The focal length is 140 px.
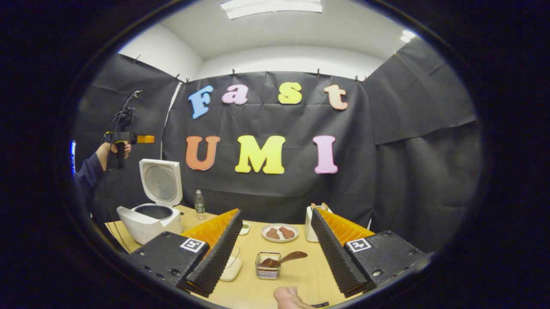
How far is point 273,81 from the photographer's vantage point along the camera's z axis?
3.374 feet

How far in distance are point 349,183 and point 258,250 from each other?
0.804 metres

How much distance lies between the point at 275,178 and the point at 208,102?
94.8cm

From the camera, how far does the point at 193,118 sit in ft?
3.362

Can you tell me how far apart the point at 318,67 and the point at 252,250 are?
5.643 ft

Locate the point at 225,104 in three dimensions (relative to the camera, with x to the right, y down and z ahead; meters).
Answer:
(-0.430, -0.517, 1.034)

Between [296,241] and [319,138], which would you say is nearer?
[296,241]

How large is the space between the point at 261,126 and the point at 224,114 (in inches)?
13.80

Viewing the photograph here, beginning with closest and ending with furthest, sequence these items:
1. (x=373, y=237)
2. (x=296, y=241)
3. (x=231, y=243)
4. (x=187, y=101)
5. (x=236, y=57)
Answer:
1. (x=373, y=237)
2. (x=231, y=243)
3. (x=296, y=241)
4. (x=187, y=101)
5. (x=236, y=57)

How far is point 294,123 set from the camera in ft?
3.292

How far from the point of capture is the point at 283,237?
600 millimetres

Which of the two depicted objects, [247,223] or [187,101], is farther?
[187,101]

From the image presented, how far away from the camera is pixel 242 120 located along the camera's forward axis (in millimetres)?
1024

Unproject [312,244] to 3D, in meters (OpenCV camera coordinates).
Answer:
(0.179, 0.481, 0.521)

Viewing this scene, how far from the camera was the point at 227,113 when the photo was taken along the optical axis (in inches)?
40.63

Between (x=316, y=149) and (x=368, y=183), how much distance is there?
518 mm

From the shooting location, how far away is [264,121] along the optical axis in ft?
3.338

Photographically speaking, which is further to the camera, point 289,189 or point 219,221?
point 289,189

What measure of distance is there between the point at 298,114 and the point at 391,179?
2.915 ft

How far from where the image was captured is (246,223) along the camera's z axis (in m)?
0.755

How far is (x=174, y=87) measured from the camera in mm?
927

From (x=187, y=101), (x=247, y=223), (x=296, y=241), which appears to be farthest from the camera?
(x=187, y=101)

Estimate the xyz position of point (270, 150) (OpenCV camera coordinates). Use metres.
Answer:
(-0.033, -0.056, 0.988)
